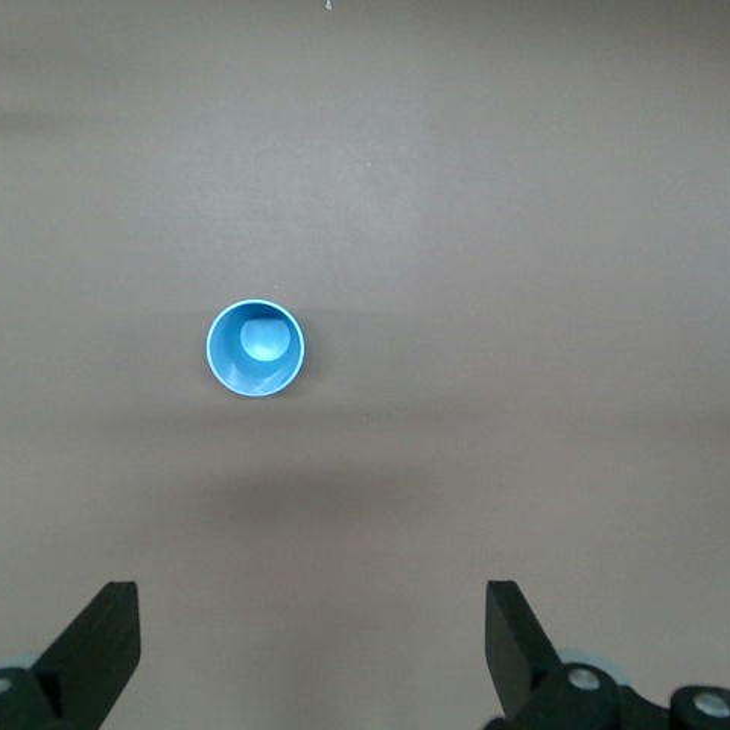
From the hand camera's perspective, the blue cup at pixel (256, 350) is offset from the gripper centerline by 46 mm up.
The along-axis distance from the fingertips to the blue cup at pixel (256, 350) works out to 419 mm.
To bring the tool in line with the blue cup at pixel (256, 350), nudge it left.
